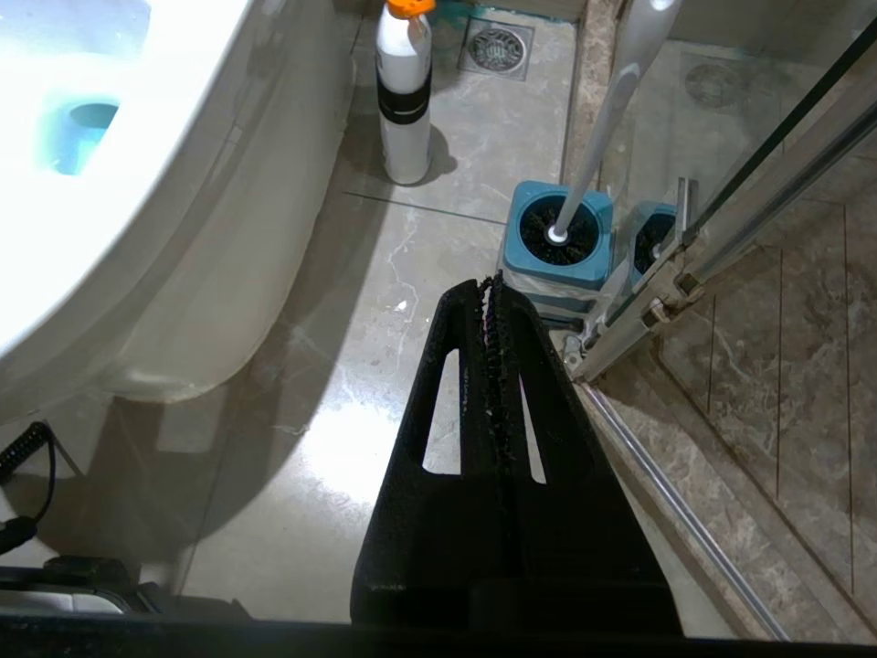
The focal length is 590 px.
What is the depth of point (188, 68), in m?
0.345
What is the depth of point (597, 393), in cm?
65.0
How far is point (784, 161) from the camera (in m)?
0.270
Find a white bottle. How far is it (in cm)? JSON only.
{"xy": [404, 28], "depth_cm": 56.1}
